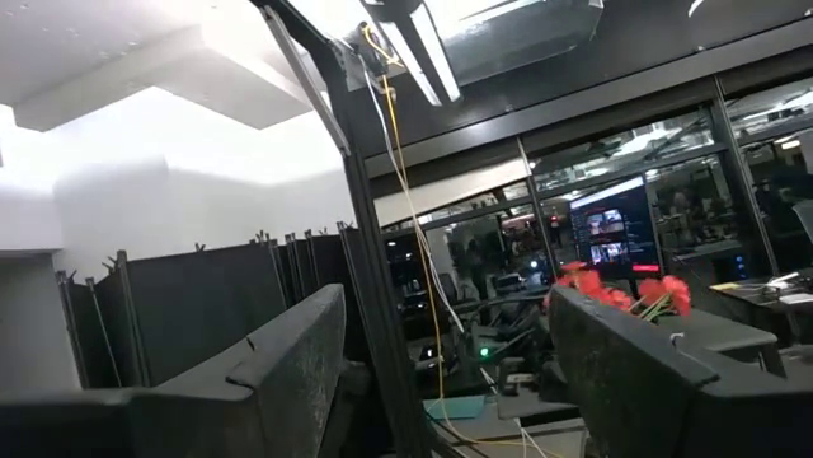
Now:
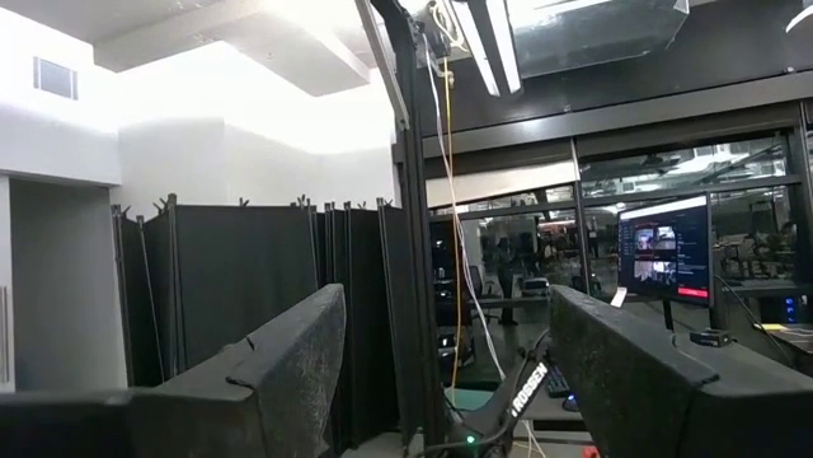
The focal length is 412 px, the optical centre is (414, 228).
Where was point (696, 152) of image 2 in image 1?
[635, 132]
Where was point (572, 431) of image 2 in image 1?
[559, 421]
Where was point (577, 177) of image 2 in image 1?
[528, 173]
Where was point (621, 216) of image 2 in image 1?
[572, 206]
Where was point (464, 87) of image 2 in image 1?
[406, 101]
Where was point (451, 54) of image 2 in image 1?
[389, 71]
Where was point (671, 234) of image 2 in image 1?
[618, 216]
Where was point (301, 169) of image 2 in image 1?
[256, 204]
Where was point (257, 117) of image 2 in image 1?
[202, 158]
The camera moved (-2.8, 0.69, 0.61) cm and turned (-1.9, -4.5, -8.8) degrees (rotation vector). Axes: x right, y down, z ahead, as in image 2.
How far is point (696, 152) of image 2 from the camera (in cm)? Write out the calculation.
Same point in image 1: (635, 132)
Lens distortion: small
Without the rotation = (635, 132) rotated by (1.9, 4.5, 8.8) degrees = (694, 152)
Parallax in x = 694 - 696 = -2 px, too small to triangulate
Estimated depth ≈ 324.8 cm
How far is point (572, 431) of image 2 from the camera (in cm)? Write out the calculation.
Same point in image 1: (559, 421)
Lens distortion: small
Without the rotation = (559, 421) rotated by (1.9, 4.5, 8.8) degrees = (563, 432)
Parallax in x = 563 - 572 = -9 px, too small to triangulate
Estimated depth ≈ 114.7 cm
